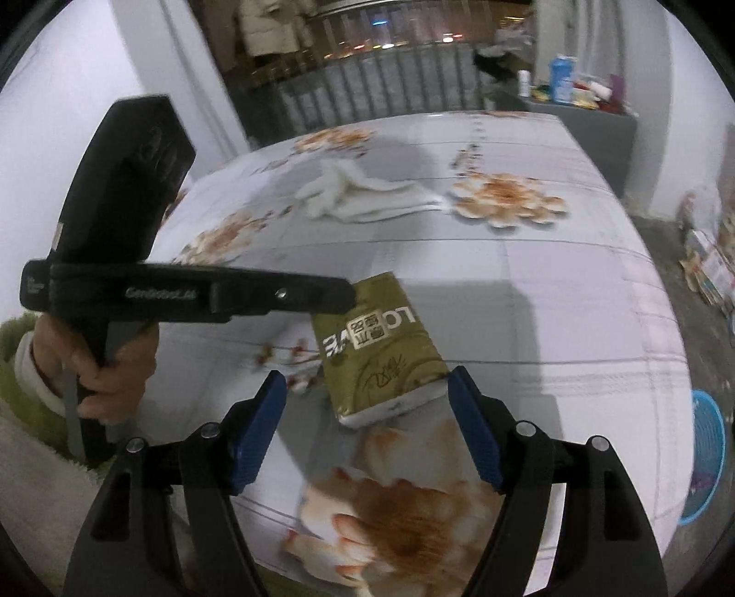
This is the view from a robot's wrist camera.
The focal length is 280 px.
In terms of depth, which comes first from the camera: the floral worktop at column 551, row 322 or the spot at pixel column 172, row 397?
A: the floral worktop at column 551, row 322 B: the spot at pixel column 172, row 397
A: the floral worktop at column 551, row 322
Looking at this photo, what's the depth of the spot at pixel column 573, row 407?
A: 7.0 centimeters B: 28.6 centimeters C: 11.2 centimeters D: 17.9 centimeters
C: 11.2 centimeters
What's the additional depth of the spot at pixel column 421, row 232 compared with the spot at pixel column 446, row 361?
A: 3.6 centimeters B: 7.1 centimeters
B: 7.1 centimeters
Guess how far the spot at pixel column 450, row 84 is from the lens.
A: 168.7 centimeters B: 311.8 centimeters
A: 168.7 centimeters
